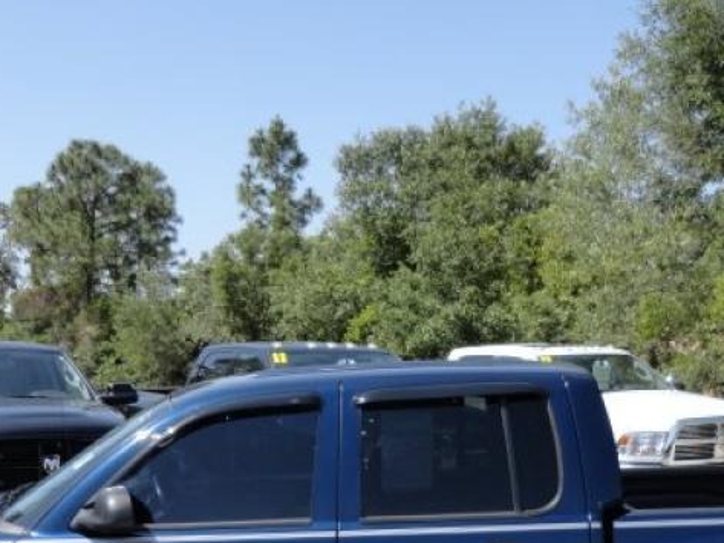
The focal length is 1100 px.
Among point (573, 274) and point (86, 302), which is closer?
point (573, 274)

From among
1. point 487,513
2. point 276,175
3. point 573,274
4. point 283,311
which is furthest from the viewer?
point 276,175

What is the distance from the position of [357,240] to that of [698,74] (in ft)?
68.3

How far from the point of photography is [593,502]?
3.99 meters

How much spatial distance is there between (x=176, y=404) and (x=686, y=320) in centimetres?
1373

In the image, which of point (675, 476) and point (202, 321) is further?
point (202, 321)

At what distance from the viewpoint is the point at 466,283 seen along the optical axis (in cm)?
2789

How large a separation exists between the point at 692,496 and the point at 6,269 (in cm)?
5719

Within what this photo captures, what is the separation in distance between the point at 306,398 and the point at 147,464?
0.64 metres

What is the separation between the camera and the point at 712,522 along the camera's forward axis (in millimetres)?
3947

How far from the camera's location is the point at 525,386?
418 centimetres

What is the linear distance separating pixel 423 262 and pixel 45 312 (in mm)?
31017

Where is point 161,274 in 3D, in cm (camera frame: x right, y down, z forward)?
(-824, 16, 4540)

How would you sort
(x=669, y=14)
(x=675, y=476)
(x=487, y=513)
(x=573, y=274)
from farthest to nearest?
(x=573, y=274)
(x=669, y=14)
(x=675, y=476)
(x=487, y=513)

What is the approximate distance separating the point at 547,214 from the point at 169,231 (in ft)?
102

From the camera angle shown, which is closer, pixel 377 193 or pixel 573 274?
pixel 573 274

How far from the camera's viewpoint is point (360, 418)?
13.5ft

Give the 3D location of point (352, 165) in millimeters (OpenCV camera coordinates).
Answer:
(-344, -4026, 42663)

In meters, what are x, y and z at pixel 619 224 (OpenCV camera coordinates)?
(4.78, -0.87, 20.42)

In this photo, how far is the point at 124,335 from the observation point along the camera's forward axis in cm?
4291

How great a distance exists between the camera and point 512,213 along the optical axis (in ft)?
107

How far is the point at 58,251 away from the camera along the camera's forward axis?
54184 mm

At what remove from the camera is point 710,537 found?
3914 millimetres
